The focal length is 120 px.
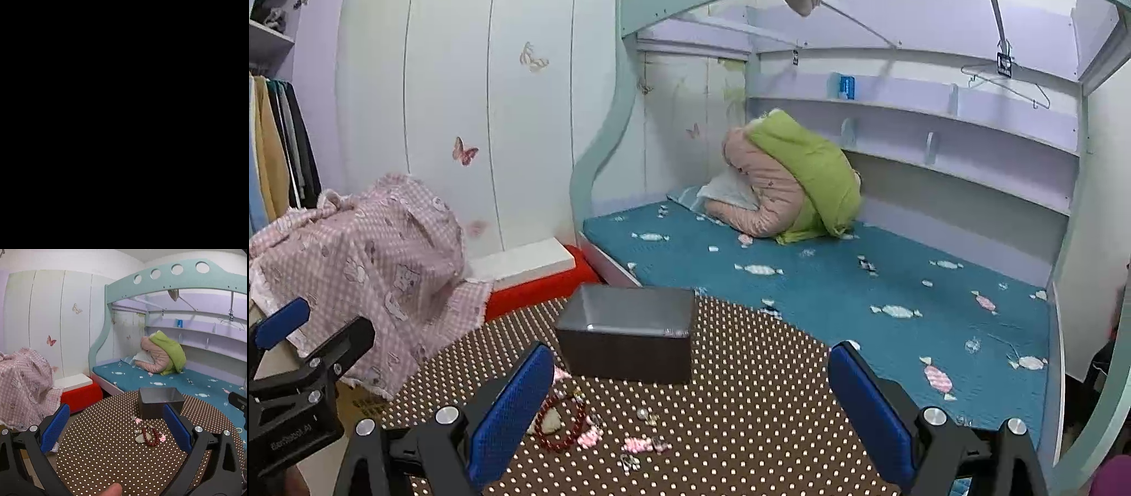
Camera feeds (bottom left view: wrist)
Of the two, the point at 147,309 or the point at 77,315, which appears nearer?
the point at 77,315

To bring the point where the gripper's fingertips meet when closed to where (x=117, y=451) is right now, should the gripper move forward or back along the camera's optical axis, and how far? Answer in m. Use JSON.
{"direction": "forward", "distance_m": 0.104}

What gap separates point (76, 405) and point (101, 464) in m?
1.159

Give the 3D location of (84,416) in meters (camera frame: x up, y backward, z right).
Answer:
(-0.144, -0.348, -0.126)

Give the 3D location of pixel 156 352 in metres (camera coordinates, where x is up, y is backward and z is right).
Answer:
(0.256, -1.448, 0.424)

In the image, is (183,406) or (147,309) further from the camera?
(147,309)

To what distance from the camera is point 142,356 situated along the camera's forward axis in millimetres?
1623

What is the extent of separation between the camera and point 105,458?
0.215 meters

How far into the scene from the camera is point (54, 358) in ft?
4.081

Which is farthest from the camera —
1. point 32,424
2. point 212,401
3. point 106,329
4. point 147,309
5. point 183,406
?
point 147,309

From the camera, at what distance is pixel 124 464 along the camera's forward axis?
0.198 m

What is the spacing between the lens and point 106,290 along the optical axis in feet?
4.470

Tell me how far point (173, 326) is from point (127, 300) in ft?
2.795

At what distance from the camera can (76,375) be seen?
1.461m

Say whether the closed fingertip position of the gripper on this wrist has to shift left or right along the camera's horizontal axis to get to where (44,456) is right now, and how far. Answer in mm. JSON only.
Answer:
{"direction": "left", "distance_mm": 33}

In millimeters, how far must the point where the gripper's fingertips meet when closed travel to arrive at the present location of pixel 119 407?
291

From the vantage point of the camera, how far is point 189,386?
1.126m

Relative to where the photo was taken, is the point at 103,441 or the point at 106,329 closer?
the point at 103,441

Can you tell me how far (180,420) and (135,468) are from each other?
0.667 ft

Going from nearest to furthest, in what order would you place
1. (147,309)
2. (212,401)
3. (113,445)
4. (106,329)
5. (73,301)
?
(113,445)
(212,401)
(73,301)
(106,329)
(147,309)

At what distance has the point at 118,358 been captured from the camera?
74.99 inches

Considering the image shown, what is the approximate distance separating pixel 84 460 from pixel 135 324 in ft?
6.715

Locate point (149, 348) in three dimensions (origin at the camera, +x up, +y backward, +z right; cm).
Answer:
(31.7, -152.4, 35.9)

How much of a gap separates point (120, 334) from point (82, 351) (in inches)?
26.53

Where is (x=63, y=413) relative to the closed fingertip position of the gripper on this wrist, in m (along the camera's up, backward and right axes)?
(-0.005, 0.038, -0.046)

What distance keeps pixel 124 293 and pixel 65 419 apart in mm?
1421

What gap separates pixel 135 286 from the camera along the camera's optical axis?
0.989 meters
